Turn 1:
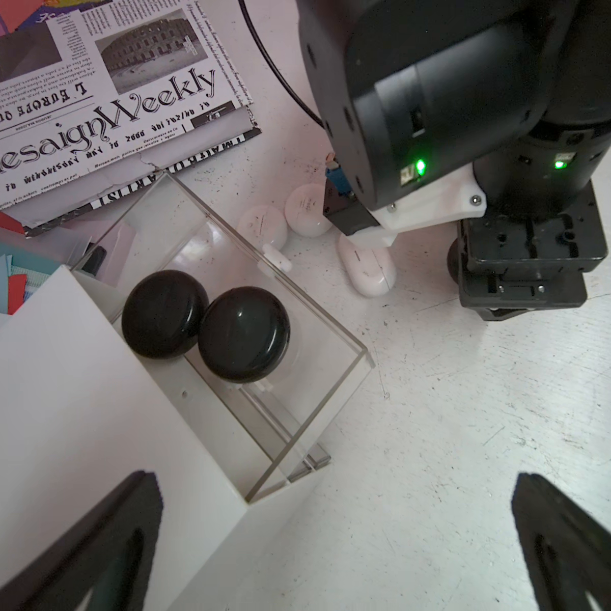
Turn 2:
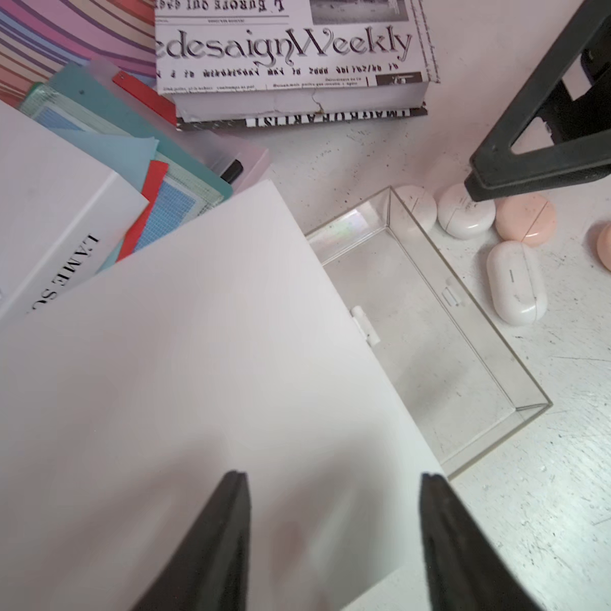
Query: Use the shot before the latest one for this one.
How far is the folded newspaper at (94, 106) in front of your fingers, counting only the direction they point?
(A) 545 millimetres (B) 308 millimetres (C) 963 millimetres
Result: B
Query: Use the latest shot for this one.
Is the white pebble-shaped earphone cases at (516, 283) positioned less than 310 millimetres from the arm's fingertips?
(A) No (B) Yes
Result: B
